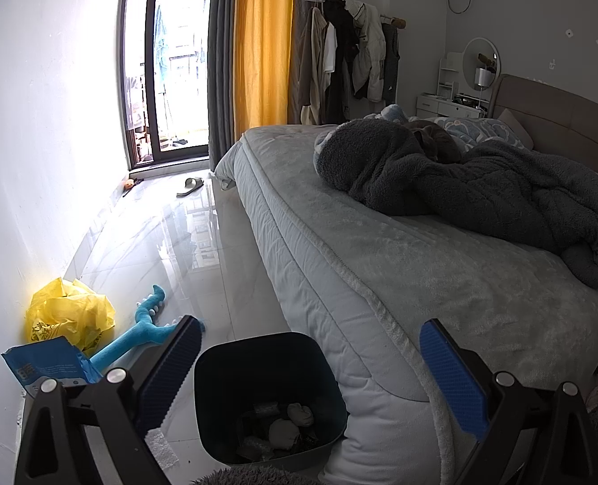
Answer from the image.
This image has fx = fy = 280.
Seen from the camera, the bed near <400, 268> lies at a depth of 36.6 cm.
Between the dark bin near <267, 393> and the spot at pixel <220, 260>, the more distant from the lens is the spot at pixel <220, 260>.
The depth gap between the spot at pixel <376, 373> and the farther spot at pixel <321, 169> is 30.0 cm.
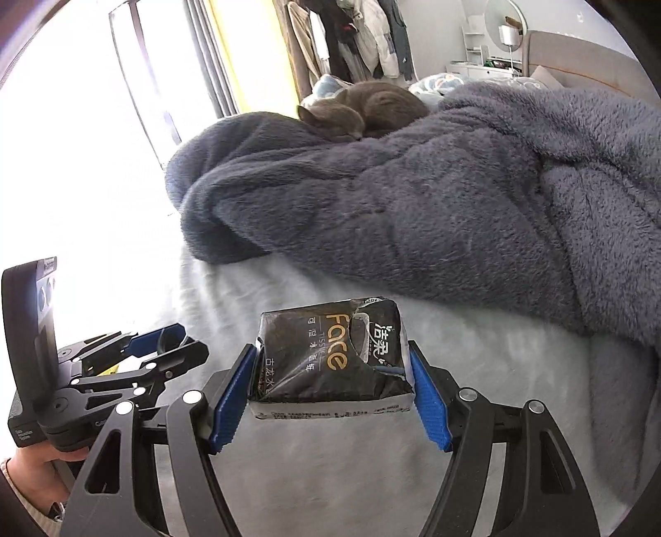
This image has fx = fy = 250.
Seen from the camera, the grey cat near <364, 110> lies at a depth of 38.2 cm.
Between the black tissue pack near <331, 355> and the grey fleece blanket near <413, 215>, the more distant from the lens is the grey fleece blanket.
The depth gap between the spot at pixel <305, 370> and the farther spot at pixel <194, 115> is 142.9 cm.
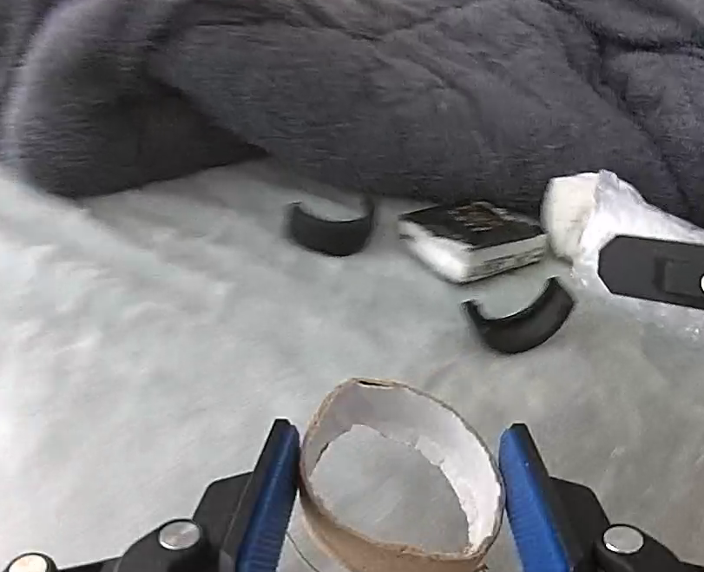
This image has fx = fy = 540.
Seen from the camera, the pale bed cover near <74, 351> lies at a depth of 18.8 cm.
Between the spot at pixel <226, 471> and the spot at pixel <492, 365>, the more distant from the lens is the spot at pixel <492, 365>.
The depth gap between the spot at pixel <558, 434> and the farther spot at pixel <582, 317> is 6.1 cm.
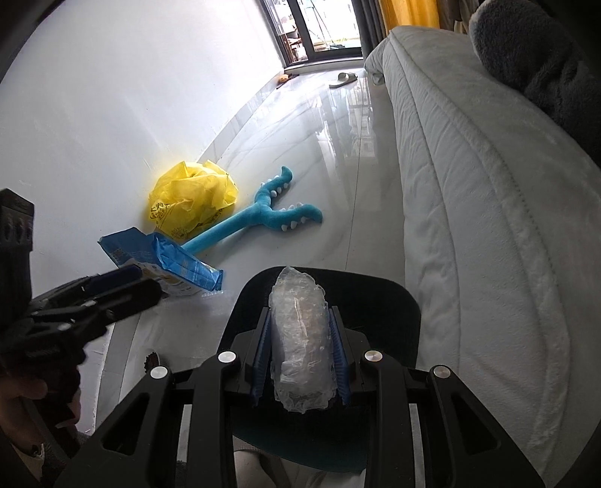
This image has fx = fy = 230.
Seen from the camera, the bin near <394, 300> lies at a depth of 23.3 cm.
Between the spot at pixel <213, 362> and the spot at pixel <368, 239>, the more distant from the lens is the spot at pixel <368, 239>.
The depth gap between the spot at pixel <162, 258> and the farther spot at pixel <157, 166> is 28.8 cm.
